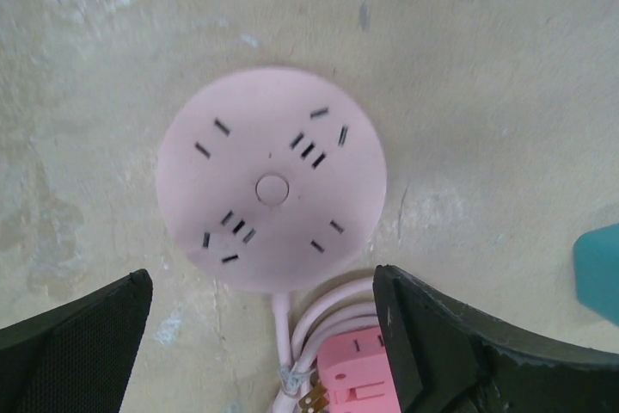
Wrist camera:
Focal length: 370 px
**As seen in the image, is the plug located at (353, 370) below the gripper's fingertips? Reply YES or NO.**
YES

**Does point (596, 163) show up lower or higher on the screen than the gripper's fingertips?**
higher

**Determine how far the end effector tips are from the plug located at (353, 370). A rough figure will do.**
8 centimeters

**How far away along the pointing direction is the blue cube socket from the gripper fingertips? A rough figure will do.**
3 centimeters

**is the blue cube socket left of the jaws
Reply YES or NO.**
NO

